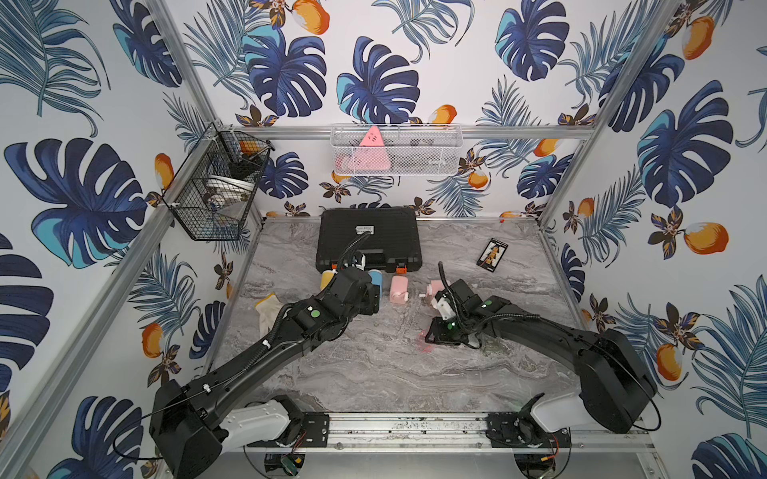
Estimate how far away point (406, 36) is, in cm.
76.3
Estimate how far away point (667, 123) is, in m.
0.715
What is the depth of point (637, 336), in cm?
79.5
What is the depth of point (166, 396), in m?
0.408
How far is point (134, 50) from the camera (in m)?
0.663
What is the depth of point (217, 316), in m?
0.992
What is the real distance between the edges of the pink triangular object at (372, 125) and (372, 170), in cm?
13.2
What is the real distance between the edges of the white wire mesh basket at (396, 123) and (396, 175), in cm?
16.4
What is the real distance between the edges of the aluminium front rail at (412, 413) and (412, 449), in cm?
7.9
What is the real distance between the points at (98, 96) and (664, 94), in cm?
124.4
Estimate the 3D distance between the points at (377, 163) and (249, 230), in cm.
64.6
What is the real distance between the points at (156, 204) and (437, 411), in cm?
87.7
